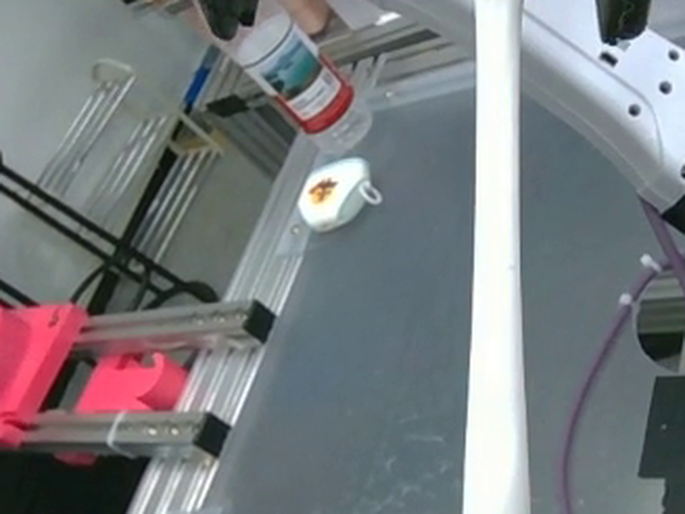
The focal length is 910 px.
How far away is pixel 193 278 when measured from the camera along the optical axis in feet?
8.274

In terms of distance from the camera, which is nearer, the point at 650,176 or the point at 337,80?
the point at 650,176

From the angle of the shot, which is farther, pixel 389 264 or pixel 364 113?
pixel 364 113

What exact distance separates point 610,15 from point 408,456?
54.1 centimetres

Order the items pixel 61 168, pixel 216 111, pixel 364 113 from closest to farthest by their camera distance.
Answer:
1. pixel 364 113
2. pixel 216 111
3. pixel 61 168

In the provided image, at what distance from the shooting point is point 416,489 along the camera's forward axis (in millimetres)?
609

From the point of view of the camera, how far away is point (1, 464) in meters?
1.102

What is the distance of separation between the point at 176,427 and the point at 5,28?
2089 mm

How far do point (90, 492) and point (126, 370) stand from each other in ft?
0.812

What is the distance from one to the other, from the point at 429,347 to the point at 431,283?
0.208 feet

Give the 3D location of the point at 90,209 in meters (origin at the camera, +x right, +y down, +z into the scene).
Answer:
(-0.672, -0.123, 2.685)

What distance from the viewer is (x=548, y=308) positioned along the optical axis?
0.627 metres

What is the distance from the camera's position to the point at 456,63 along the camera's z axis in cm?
88.2

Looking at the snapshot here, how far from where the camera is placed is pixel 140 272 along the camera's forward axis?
2.613 metres

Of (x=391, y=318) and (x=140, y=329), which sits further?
(x=140, y=329)

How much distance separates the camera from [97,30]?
2.778 metres

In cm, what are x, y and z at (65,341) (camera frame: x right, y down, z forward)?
(-27.2, 8.8, 98.1)

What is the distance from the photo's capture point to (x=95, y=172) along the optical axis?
2.715 m

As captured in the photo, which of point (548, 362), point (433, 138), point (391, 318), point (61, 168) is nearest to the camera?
point (548, 362)

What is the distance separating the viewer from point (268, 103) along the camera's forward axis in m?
1.248

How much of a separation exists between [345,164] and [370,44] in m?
0.189

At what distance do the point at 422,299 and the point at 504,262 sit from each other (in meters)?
0.591

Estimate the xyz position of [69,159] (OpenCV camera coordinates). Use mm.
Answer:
(-720, -258, 2671)
